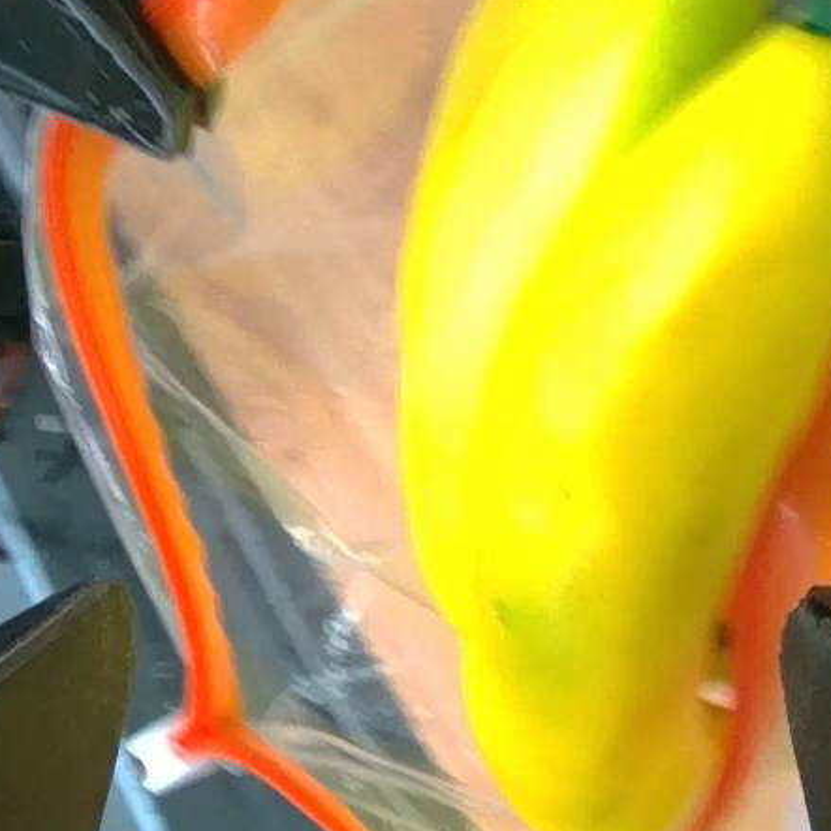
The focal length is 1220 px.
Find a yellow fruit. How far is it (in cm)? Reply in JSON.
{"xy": [689, 301], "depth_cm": 13.1}
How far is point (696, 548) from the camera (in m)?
0.15
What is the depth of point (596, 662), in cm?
15.5
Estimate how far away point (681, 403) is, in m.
0.14
